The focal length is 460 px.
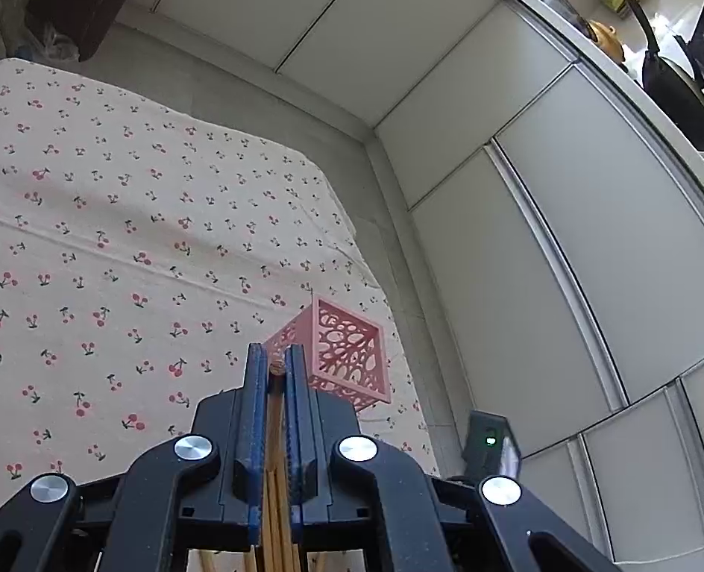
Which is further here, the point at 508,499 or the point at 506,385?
the point at 506,385

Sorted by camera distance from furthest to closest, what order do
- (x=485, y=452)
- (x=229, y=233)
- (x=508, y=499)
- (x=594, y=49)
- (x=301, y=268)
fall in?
(x=594, y=49)
(x=301, y=268)
(x=229, y=233)
(x=485, y=452)
(x=508, y=499)

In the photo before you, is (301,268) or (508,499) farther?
(301,268)

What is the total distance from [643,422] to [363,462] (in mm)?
859

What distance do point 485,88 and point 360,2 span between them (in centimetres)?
42.1

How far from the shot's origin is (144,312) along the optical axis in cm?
36.4

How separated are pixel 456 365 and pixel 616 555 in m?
0.61

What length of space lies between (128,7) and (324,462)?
50.62 inches

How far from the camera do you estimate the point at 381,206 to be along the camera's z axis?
1.41 metres

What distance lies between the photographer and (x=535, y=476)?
0.84 meters

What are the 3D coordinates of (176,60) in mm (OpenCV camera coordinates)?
(-470, -620, 1092)

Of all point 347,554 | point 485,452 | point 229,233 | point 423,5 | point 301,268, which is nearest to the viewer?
point 485,452

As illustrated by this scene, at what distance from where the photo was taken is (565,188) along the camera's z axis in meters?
0.94

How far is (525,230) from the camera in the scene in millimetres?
1006

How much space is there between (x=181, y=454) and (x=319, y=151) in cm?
134.7

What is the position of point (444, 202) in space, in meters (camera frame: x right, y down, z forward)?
(0.251, -0.219, 1.212)

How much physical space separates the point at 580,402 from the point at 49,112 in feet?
3.19

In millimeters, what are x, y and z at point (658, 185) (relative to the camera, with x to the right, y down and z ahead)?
(631, -182, 767)

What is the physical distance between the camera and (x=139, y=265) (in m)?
0.38

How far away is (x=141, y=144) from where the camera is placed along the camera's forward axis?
1.486 feet

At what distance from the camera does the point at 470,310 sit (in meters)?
1.08

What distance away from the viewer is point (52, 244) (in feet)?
1.07
